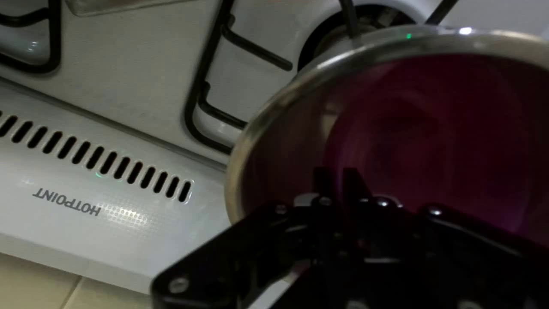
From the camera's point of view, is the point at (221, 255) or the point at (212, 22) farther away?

point at (212, 22)

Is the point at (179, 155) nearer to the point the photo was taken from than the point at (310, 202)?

no

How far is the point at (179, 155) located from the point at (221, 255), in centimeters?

20.7

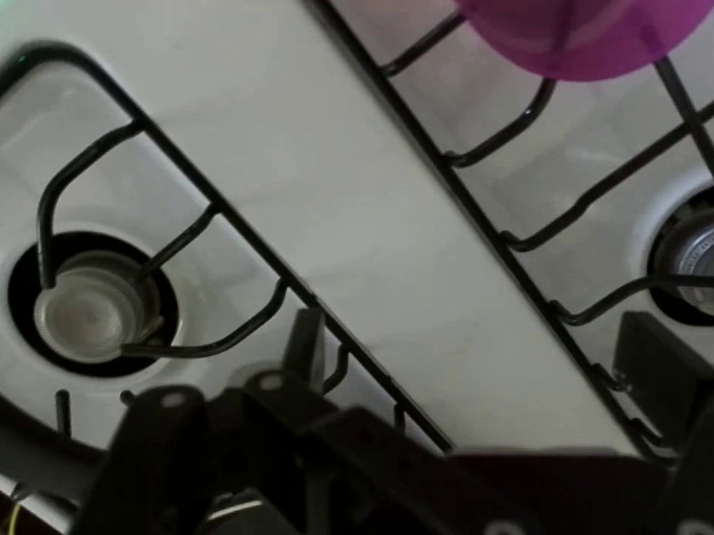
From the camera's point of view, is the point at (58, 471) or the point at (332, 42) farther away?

point at (332, 42)

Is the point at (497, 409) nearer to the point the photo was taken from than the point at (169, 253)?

no

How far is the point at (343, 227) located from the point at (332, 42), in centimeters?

9.8

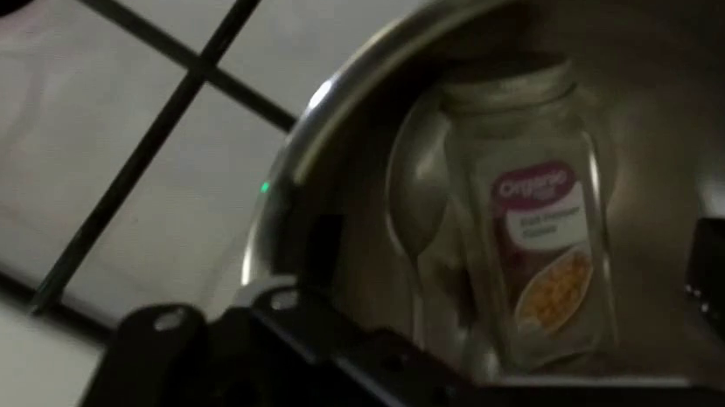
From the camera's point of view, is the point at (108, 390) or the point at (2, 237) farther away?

point at (2, 237)

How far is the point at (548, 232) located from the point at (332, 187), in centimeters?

6.3

